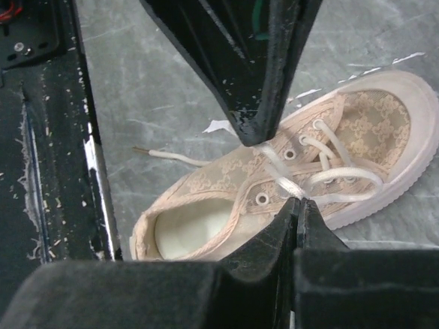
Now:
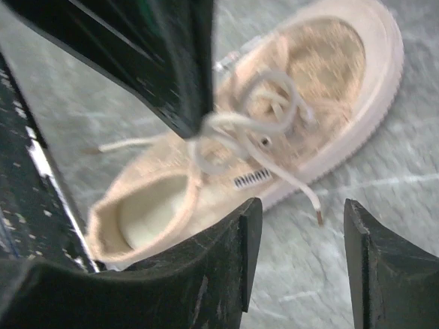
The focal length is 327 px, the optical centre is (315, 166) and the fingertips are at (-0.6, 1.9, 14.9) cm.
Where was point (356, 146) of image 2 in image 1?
[384, 205]
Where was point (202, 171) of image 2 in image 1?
[247, 200]
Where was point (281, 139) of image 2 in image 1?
[321, 186]
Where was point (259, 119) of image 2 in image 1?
[306, 163]
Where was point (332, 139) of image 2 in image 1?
[365, 195]
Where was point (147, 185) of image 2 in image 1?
[192, 201]
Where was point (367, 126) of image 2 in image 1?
[398, 190]
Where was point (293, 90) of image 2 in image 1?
[339, 145]
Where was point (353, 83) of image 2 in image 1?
[395, 150]
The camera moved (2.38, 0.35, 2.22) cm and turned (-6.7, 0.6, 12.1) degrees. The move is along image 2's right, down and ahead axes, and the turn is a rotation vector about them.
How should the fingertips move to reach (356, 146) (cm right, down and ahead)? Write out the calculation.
Same point in image 1: (384, 205)
Lens distortion: small
Without the rotation = (384, 205) rotated by (6.7, -0.6, -12.1) degrees = (383, 152)
Disparity in x = 383 - 356 = 27 px
Pixels from centre = 383 - 315 = 68 px
Depth = (focal length * move right - pixels from centre * move ahead) / disparity = (327 * 2.38 - 68 * 2.22) / 27 = (778.26 - 150.96) / 27 = 627.3 / 27 = 23.2 cm
Right of the camera = (x - centre x) * depth / focal length = (356 - 315) * 23.2 / 327 = 2.9 cm
Down from the camera = (y - centre y) * depth / focal length = (146 - 166) * 23.2 / 327 = -1.4 cm
Offset = (right, down, depth) - fingertips = (2.9, -1.4, 23.2) - (-0.6, 1.9, 14.9) = (3.5, -3.3, 8.3) cm
Is that point where the fingertips would close? no
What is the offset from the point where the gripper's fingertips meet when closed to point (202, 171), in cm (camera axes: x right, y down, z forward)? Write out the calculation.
Same point in image 1: (247, 200)
Lens distortion: small
Without the rotation = (247, 200) rotated by (6.7, -0.6, -12.1) degrees = (249, 176)
Disparity in x = 249 - 202 = 47 px
Pixels from centre = 249 - 315 = -66 px
Depth = (focal length * move right - pixels from centre * move ahead) / disparity = (327 * 2.38 - (-66) * 2.22) / 47 = (778.26 - (-146.52)) / 47 = 924.78 / 47 = 19.7 cm
Right of the camera = (x - centre x) * depth / focal length = (202 - 315) * 19.7 / 327 = -6.8 cm
Down from the camera = (y - centre y) * depth / focal length = (171 - 166) * 19.7 / 327 = 0.3 cm
Offset = (right, down, depth) - fingertips = (-6.8, 0.3, 19.7) - (-0.6, 1.9, 14.9) = (-6.2, -1.6, 4.8) cm
Is that point where the fingertips would close? no
